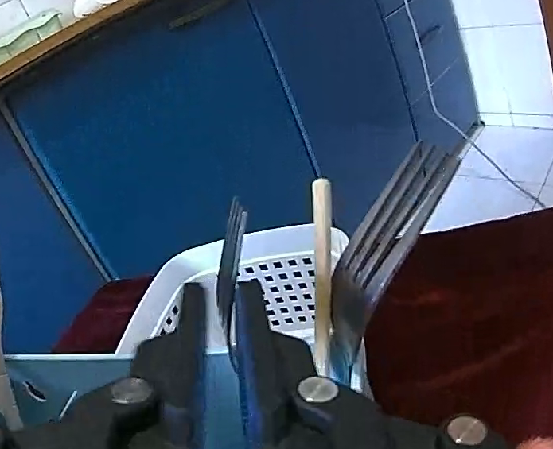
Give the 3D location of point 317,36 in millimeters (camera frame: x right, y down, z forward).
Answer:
(90, -383, 947)

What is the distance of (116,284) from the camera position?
49.6 centimetres

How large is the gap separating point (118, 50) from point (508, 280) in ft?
2.02

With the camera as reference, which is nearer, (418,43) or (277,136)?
(277,136)

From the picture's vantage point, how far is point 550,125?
136.2 cm

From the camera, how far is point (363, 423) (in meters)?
0.08

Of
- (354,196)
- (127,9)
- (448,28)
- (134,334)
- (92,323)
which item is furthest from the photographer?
(448,28)

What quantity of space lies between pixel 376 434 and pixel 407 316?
25.9 cm

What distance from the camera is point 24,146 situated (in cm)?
60.6

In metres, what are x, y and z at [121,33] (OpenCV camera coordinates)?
(-0.231, -0.286, 0.667)

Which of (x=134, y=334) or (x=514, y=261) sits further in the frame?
(x=514, y=261)

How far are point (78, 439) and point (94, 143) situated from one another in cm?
67.1

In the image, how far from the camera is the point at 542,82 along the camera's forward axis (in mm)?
1293

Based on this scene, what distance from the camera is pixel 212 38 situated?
781 mm

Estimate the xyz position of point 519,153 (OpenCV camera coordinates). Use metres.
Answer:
(0.745, -0.194, 1.342)

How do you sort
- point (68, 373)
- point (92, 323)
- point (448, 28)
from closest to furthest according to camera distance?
point (68, 373) → point (92, 323) → point (448, 28)

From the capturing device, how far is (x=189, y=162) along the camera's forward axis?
797 millimetres

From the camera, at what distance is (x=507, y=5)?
1.21m

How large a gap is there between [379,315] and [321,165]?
712 millimetres

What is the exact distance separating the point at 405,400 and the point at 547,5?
1.27 meters

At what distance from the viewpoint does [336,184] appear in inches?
41.86

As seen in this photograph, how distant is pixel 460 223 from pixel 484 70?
1.808 feet
